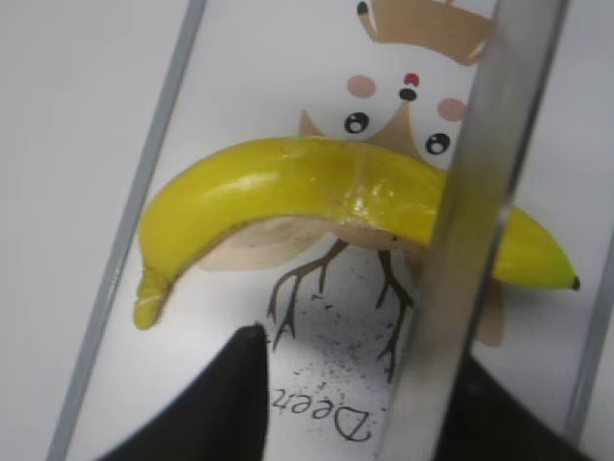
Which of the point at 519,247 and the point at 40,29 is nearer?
the point at 519,247

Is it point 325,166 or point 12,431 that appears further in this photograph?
point 12,431

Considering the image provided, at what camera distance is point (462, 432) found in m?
0.085

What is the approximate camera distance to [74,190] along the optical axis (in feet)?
0.850

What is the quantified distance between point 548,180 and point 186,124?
16.5 cm

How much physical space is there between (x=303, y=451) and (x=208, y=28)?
19.3cm

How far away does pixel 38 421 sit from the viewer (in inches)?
10.15

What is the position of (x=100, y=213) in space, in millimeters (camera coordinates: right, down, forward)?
(-93, -8, 258)

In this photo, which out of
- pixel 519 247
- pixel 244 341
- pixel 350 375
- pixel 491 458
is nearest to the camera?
pixel 491 458

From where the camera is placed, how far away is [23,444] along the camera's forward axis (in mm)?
258

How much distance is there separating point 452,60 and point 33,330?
22.3 centimetres

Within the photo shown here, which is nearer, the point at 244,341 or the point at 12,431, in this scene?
the point at 244,341

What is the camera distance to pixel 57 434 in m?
0.253

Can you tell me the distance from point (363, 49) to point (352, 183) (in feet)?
0.230

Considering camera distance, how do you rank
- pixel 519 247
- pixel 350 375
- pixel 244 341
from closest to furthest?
pixel 244 341 → pixel 519 247 → pixel 350 375

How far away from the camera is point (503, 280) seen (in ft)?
0.743

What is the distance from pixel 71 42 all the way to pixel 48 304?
118mm

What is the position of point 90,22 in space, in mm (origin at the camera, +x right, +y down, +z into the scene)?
(-98, -95, 260)

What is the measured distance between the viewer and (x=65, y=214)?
0.259m

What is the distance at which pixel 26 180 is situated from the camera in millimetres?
260

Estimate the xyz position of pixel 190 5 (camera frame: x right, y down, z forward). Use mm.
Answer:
(-52, -101, 255)

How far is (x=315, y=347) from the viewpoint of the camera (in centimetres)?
25.0
